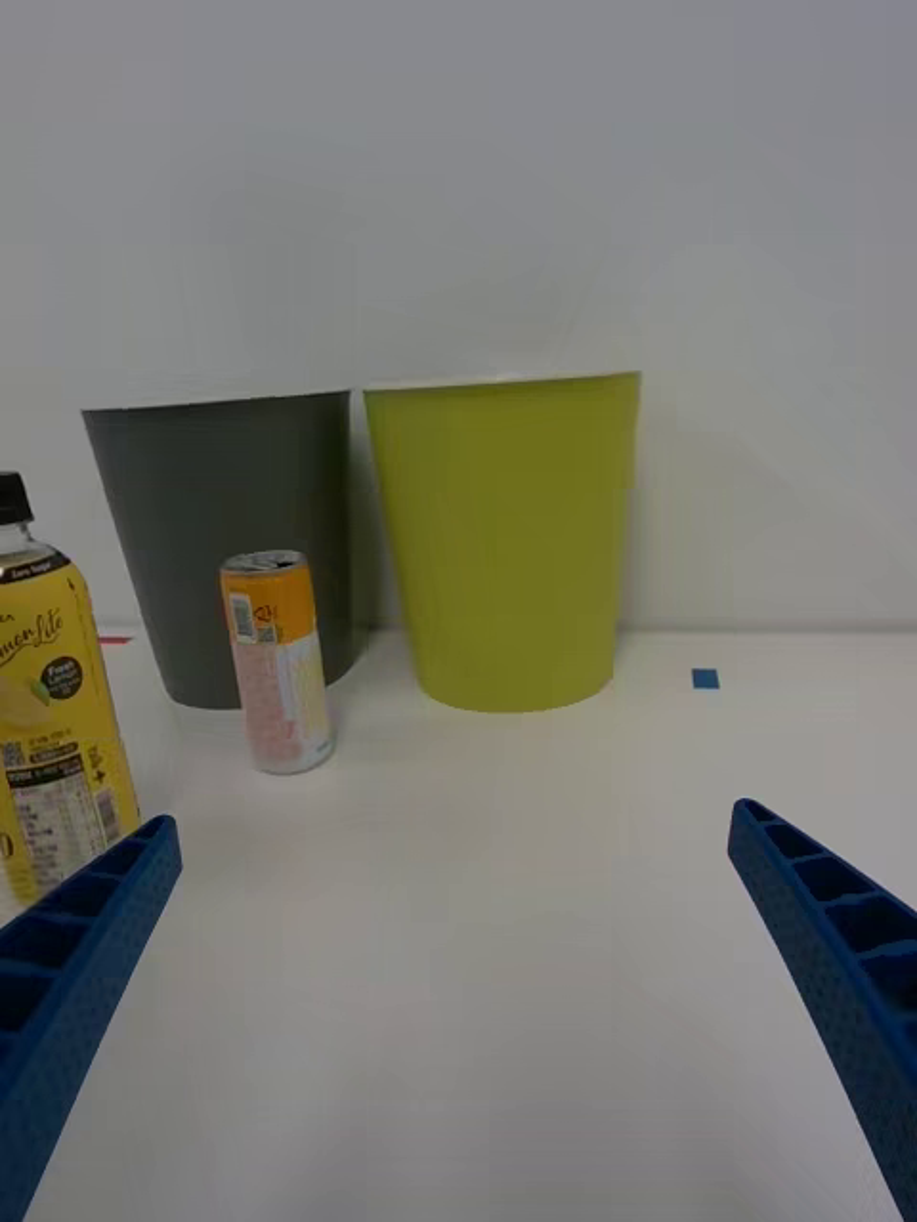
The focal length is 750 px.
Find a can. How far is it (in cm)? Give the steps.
Position in the image: (279, 661)
Edge pixels: (261, 553), (295, 773)
Apparent size = √((295 - 261)² + (773 - 553)²) = 223 px
Physical size ≈ 14.0 cm
Distance from the camera = focal length · physical size / apparent size = 750 · 14.0 / 223 = 47.1 cm
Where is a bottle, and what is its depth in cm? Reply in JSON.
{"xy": [54, 726], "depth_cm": 34.0}
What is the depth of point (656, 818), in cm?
40.8
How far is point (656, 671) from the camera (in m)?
0.60
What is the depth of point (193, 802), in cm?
45.0
